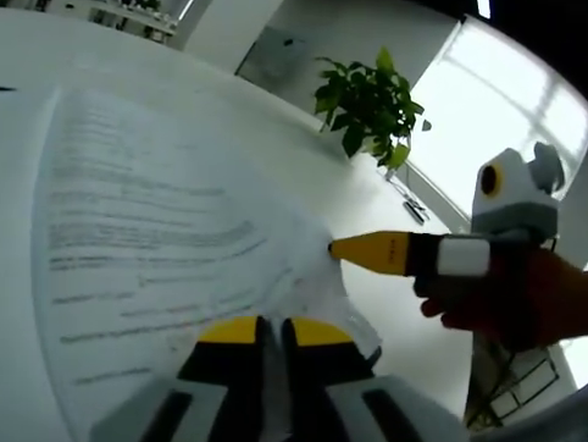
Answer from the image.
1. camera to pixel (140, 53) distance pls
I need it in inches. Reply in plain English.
The camera sees pixel (140, 53) at a depth of 16.8 in.
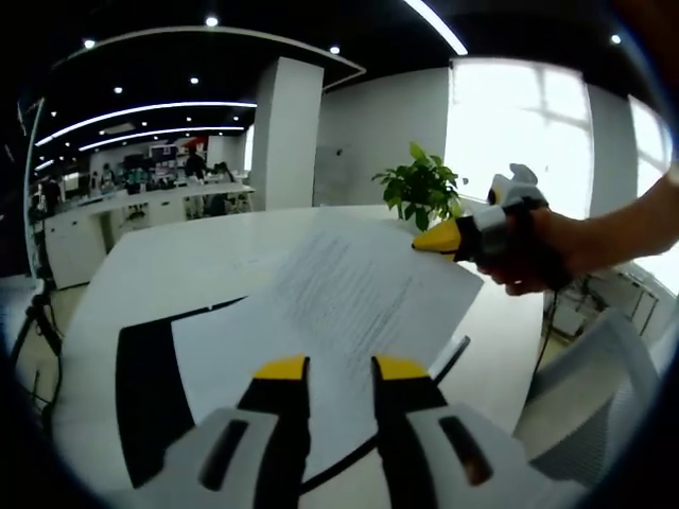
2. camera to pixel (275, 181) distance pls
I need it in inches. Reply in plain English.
The camera sees pixel (275, 181) at a depth of 106.2 in.
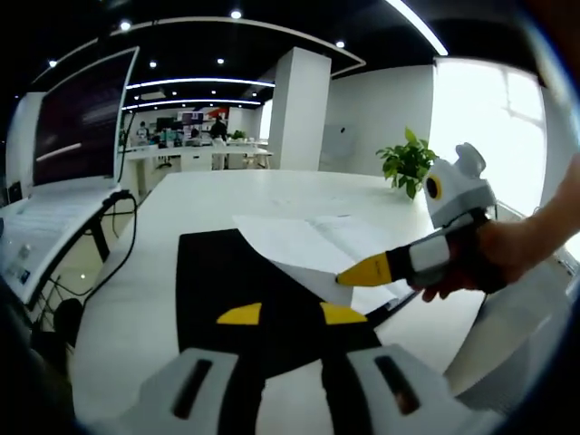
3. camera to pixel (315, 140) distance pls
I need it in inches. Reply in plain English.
The camera sees pixel (315, 140) at a depth of 118.1 in.
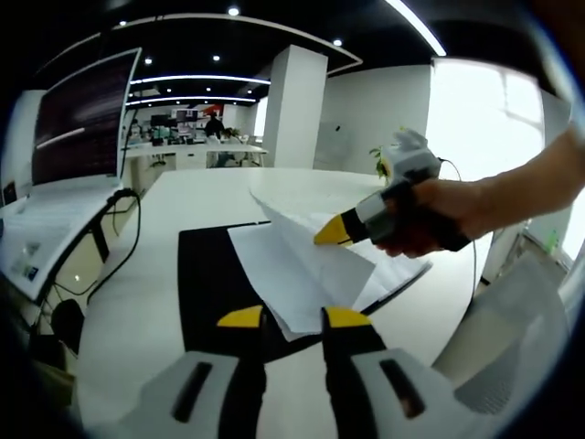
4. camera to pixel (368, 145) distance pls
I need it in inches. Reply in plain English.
The camera sees pixel (368, 145) at a depth of 113.5 in.
